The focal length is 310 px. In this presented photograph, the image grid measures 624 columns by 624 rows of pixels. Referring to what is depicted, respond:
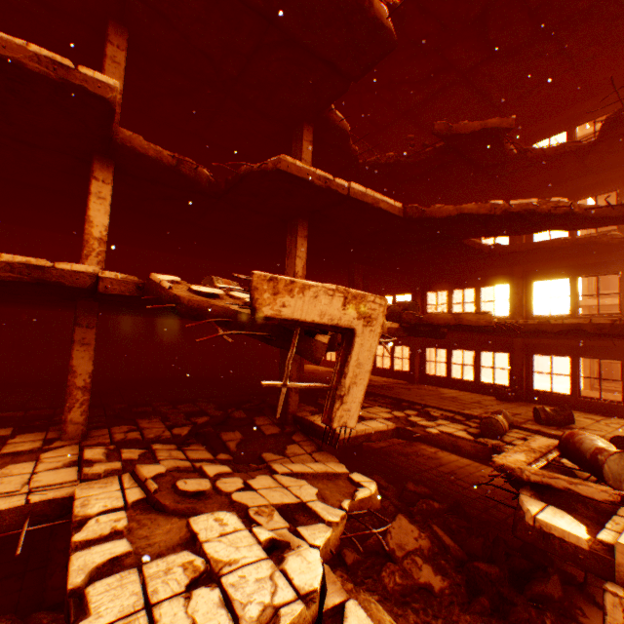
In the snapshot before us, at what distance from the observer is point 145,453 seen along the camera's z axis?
5.81 meters

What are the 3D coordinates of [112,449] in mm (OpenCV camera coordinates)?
(-3610, 2498, 5648)

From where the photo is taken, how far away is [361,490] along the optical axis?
5.65m

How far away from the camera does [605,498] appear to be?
4.00m

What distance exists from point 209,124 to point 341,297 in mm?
9355

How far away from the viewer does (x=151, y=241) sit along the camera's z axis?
12.5 metres

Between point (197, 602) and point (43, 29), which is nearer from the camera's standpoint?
point (197, 602)

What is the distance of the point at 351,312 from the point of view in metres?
3.60

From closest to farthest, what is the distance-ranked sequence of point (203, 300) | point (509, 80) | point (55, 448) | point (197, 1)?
point (203, 300)
point (55, 448)
point (197, 1)
point (509, 80)

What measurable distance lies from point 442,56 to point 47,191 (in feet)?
41.7

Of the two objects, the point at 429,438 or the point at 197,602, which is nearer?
the point at 197,602

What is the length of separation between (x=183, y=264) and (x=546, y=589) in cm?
1561

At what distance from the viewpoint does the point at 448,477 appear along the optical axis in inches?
479

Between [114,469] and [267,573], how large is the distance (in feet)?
10.7

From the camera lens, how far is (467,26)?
933 centimetres

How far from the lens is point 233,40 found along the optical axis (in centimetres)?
695

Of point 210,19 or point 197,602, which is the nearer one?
point 197,602

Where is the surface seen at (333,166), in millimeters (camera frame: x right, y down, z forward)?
(839, -5573, 11930)

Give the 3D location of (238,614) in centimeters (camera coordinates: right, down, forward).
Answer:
(-59, 244, 251)

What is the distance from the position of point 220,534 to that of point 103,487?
2.09 metres

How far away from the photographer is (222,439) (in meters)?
7.50

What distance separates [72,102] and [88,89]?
0.51m

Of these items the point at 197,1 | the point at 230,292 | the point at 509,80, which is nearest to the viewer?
the point at 230,292
